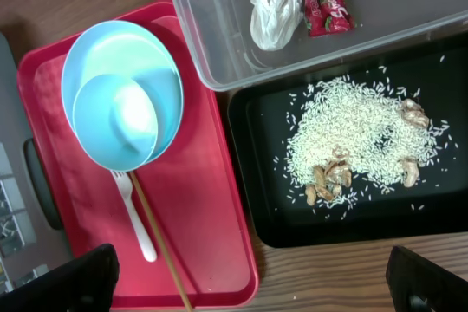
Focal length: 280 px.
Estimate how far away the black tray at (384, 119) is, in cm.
30.0
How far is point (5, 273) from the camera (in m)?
0.370
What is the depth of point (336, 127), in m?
0.317
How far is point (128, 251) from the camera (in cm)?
43.2
